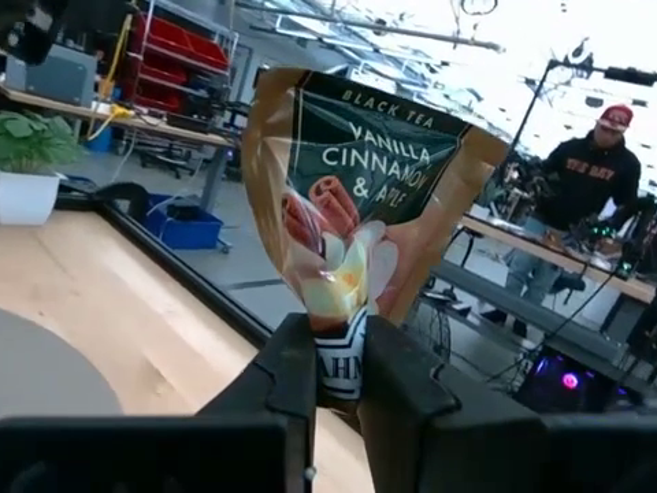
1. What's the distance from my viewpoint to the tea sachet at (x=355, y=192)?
It's 11.0 centimeters away.
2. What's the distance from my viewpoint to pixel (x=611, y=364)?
It's 205.1 centimeters away.
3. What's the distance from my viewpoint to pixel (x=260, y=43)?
It's 497.5 centimeters away.
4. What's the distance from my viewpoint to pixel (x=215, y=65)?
It's 398.9 centimeters away.
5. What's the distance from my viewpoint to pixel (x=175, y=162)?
It's 392.2 centimeters away.
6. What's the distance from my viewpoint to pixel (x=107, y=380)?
It's 32.8 centimeters away.
